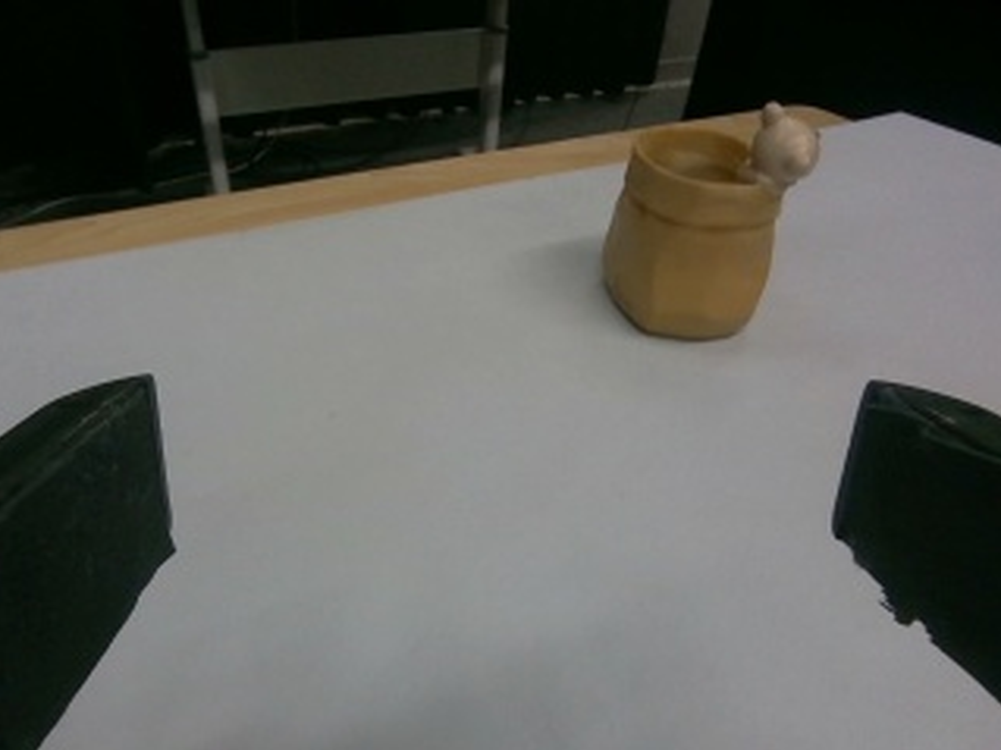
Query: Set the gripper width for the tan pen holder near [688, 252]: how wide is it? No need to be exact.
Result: About 7 centimeters
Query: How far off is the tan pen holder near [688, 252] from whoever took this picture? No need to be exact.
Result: About 31 centimeters
